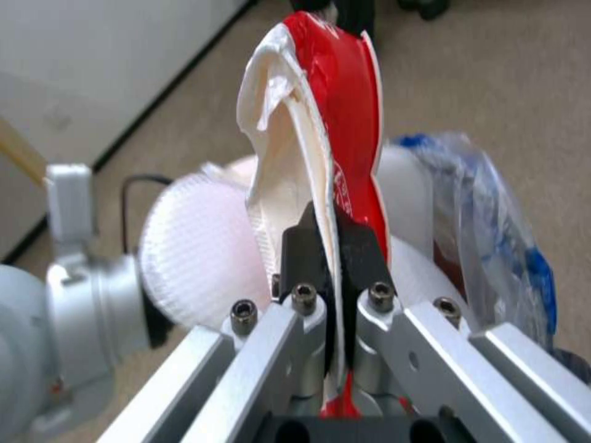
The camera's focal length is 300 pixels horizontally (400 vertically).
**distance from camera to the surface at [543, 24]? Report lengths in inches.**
I'd estimate 35.1 in.

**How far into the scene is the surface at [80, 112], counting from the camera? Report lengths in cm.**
The surface at [80, 112] sits about 186.8 cm away.

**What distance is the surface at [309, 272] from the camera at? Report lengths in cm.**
10.2 cm, roughly.

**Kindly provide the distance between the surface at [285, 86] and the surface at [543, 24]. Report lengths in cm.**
Looks like 113.9 cm.

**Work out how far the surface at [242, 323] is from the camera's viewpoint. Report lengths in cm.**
8.5 cm from the camera.

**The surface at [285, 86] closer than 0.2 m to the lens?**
yep

